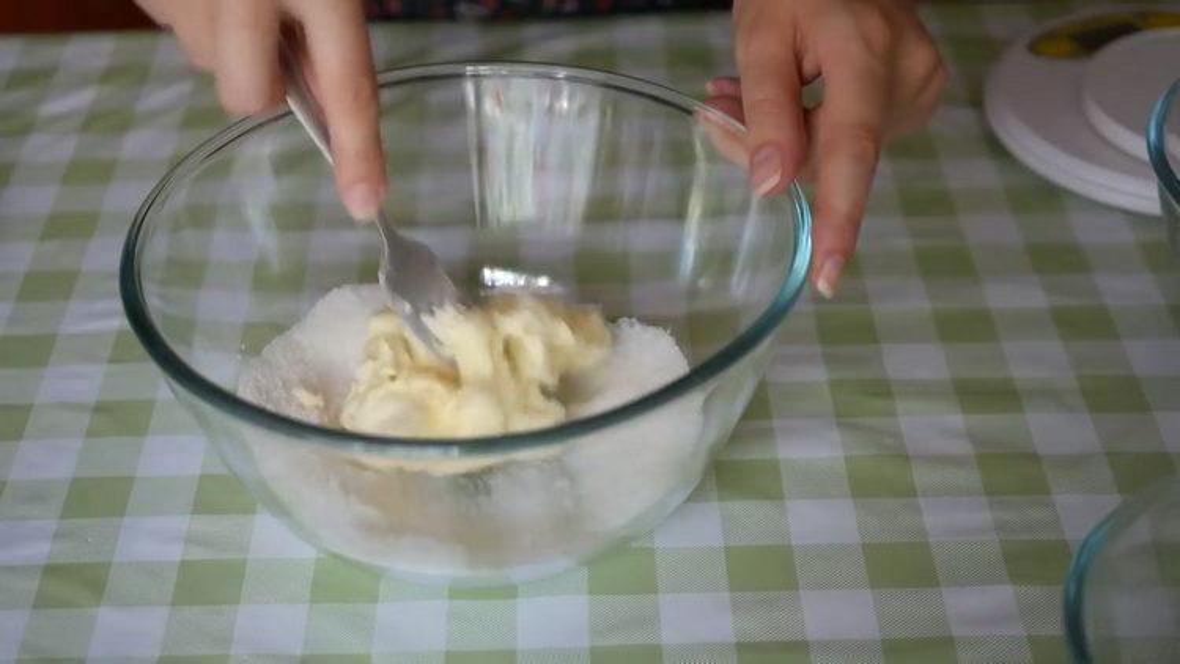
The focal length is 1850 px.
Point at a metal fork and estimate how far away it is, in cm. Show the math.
Location: (398, 252)
Opposite edges: (282, 41), (446, 356)
Span in the image = sqrt((446 - 282)^2 + (356 - 41)^2) = 355 px
Real span ≈ 13.3 cm
Depth = focal length * real span / span in the image = 1850 * 13.3 / 355 = 69.3 cm
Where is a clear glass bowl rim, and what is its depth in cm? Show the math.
Location: (469, 444)
Opposite edges: (125, 307), (809, 255)
Span in the image = sqrt((809 - 125)^2 + (307 - 255)^2) = 686 px
Real span ≈ 22.1 cm
Depth = focal length * real span / span in the image = 1850 * 22.1 / 686 = 59.6 cm
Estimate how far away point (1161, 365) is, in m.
0.727
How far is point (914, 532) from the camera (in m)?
0.665
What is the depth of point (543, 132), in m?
0.751
